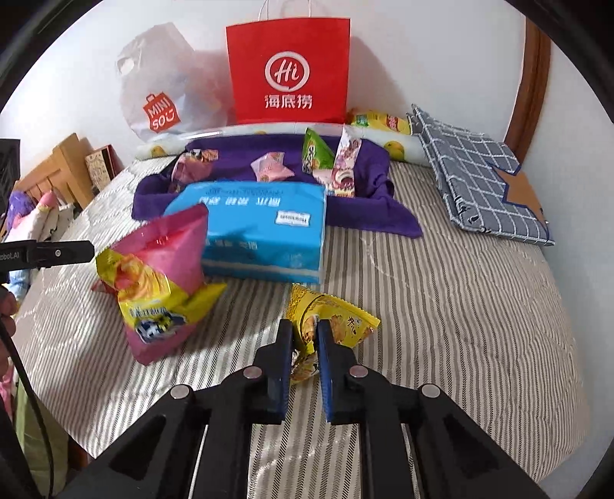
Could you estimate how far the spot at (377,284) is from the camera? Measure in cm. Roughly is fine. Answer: 22
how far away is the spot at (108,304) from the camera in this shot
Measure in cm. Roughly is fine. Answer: 19
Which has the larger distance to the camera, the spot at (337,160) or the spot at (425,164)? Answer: spot at (425,164)
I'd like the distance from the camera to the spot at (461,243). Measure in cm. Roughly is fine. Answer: 26
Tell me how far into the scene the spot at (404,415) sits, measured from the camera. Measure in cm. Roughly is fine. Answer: 6
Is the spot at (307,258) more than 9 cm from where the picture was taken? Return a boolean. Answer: True
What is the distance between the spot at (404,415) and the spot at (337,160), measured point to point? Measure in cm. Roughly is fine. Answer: 27
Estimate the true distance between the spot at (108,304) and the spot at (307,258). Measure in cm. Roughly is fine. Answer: 23
